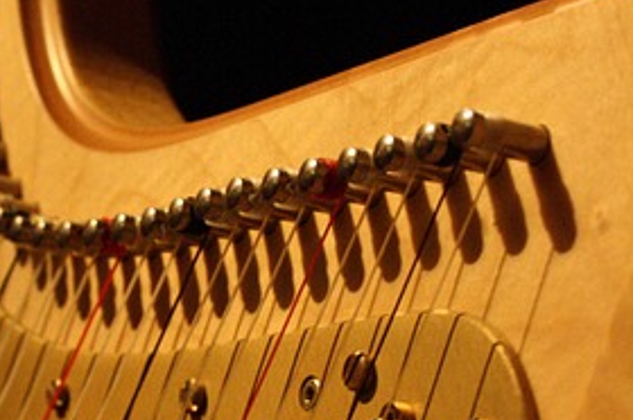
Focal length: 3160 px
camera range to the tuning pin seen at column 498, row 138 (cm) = 70.4
